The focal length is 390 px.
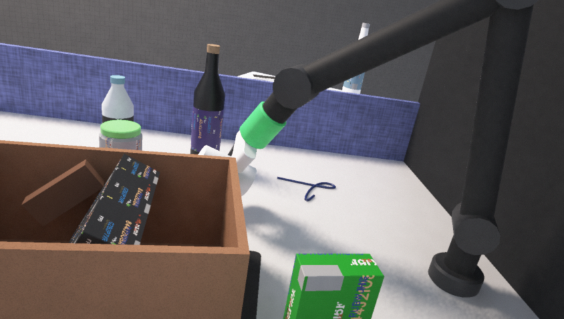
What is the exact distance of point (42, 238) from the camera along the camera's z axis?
63.0 cm

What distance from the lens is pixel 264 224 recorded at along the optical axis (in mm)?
784

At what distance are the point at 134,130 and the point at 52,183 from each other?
0.253 metres

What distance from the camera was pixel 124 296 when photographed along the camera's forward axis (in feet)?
1.317

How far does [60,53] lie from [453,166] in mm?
1100

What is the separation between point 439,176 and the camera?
102.1 centimetres

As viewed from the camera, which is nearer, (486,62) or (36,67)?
(486,62)

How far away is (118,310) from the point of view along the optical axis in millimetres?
407

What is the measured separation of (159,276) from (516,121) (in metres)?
0.712

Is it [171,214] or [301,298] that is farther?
[171,214]

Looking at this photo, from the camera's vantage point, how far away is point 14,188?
58.9 cm

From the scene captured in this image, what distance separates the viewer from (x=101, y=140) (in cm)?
77.0

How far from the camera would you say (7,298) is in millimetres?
380

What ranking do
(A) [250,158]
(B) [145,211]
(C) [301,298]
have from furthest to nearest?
(A) [250,158]
(B) [145,211]
(C) [301,298]

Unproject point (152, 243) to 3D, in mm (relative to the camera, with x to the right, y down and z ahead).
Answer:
(-223, 145, 666)

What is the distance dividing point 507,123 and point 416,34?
191mm

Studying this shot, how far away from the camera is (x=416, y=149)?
1.178 m

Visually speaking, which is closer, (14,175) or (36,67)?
(14,175)

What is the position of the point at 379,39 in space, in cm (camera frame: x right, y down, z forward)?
(14.8, -18.3, 58.6)

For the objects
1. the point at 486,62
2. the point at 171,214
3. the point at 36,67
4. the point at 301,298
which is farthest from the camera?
the point at 36,67

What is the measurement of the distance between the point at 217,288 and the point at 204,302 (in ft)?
0.077

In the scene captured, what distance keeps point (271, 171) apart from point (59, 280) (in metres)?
0.684

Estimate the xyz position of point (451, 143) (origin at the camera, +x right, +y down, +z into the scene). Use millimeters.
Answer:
(431, -41, 979)
